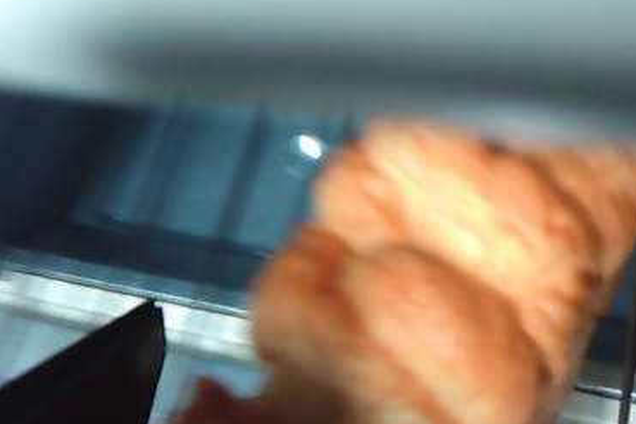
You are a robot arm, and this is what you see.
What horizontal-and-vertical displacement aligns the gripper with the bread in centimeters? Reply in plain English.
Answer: Shift 0.4 centimeters to the right and 0.3 centimeters up.
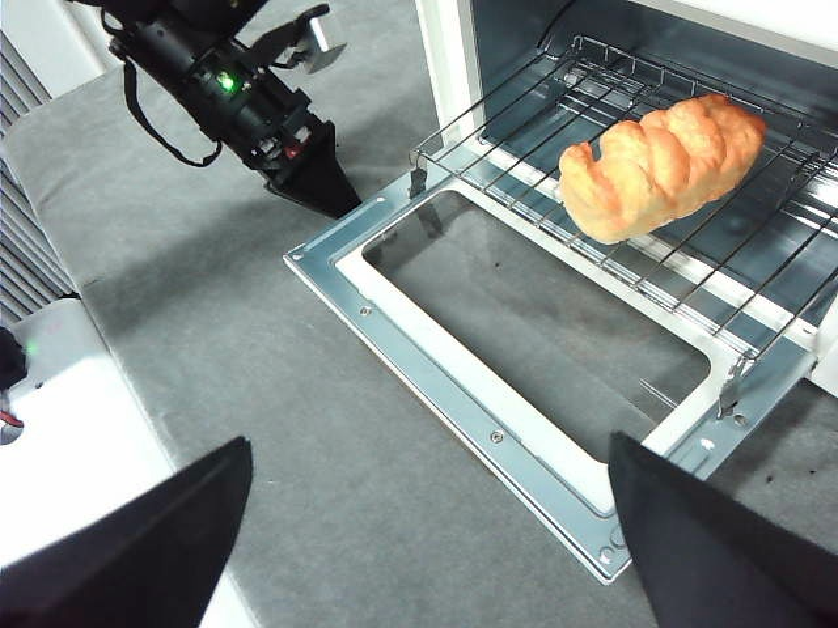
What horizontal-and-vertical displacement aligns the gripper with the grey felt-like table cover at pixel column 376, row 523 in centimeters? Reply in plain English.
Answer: Shift 3.1 centimeters to the left and 16.4 centimeters down.
